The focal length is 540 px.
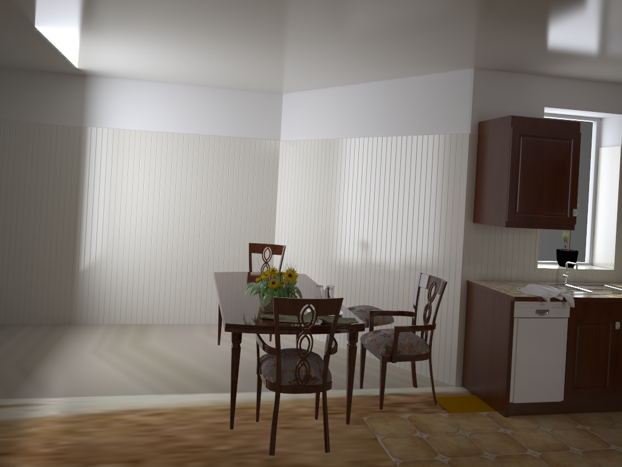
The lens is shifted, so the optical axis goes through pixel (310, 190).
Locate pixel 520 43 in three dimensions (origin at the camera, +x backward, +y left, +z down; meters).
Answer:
(-3.41, -1.33, -0.93)

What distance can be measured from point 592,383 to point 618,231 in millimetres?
1361

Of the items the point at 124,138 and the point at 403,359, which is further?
the point at 124,138

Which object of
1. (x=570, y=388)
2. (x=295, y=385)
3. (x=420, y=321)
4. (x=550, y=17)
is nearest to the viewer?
(x=295, y=385)

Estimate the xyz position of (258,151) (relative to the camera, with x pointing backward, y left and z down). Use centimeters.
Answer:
(-565, 55, -41)

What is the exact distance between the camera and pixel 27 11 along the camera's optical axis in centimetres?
330

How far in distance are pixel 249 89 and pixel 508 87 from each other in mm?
2572

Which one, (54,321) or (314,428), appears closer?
(314,428)

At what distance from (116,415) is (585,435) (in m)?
2.92

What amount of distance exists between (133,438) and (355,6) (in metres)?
2.69

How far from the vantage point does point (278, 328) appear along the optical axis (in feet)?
8.30

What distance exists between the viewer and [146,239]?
543 cm

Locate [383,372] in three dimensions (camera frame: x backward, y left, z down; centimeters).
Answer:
(-310, -42, 105)

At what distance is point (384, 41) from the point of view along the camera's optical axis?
3.54 metres

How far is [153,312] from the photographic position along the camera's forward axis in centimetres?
545

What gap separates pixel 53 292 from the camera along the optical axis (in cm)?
524

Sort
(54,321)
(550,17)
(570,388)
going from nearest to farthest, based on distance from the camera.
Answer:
(550,17)
(570,388)
(54,321)

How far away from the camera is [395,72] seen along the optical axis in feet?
14.5

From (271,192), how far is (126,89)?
5.90ft

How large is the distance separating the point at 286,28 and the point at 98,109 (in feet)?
9.10

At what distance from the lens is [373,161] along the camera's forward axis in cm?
479

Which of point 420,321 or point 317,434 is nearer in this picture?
point 317,434

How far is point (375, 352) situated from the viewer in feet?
10.3
